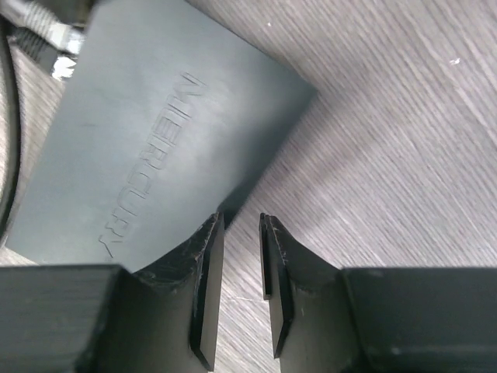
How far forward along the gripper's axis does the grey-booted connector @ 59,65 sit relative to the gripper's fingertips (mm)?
57 millimetres

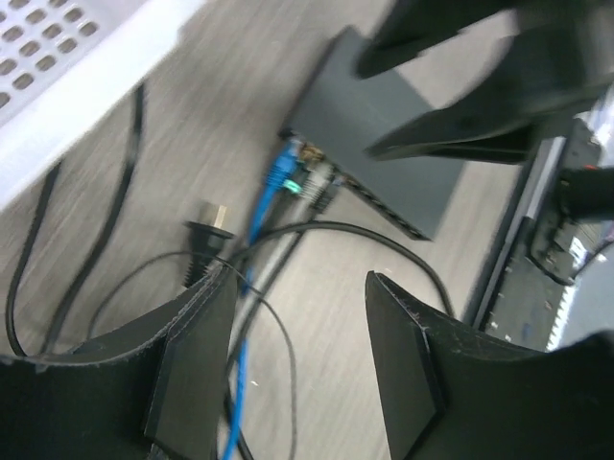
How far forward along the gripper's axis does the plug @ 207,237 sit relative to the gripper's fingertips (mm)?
66 millimetres

